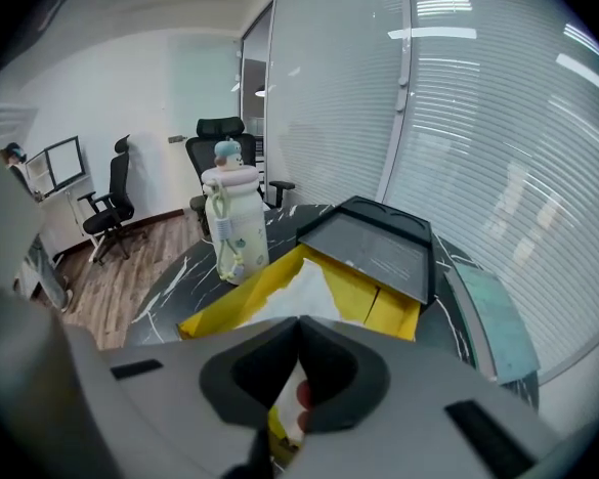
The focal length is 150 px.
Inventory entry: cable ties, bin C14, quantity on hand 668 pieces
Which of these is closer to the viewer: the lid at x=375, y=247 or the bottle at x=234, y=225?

bottle

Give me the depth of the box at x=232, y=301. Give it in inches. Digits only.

6.6

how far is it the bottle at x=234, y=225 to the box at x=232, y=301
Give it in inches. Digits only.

3.6

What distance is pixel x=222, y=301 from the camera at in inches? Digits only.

6.1

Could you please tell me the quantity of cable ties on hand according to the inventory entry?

There are 668 pieces of cable ties on hand.

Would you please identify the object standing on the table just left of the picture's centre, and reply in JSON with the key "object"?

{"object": "bottle"}

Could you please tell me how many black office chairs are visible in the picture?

Two chairs

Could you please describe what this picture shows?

A gripper reaches towards an open yellow container on a dark marbled table, with a pale bottle beside it, in an office with chairs and blinds behind glass.

